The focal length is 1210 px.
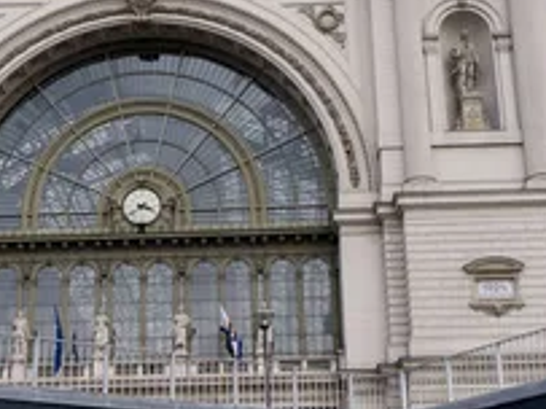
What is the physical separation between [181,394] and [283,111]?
1094 centimetres

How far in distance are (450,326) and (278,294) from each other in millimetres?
6097

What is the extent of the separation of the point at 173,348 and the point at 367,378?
5.95m

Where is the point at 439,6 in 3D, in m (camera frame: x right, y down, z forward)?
(5.66, -6.72, 41.02)

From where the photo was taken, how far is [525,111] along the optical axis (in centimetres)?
3945

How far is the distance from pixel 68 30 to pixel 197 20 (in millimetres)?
4491

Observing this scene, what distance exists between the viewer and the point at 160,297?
3970 cm

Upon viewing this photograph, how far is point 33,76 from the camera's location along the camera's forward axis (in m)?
41.9

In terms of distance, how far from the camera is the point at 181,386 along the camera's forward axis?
36102mm

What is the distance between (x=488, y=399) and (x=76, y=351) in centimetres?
2004

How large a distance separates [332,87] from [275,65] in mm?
2099

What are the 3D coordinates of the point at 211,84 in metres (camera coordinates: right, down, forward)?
(-2.18, -4.20, 42.26)

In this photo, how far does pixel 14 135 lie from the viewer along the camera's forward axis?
41.8 meters

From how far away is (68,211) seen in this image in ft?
134

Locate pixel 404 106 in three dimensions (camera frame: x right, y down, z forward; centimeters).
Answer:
(430, -322, 3962)

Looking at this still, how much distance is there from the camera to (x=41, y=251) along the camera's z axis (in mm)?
40020

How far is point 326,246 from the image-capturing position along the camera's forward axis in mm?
39961

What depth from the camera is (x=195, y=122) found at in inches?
1645
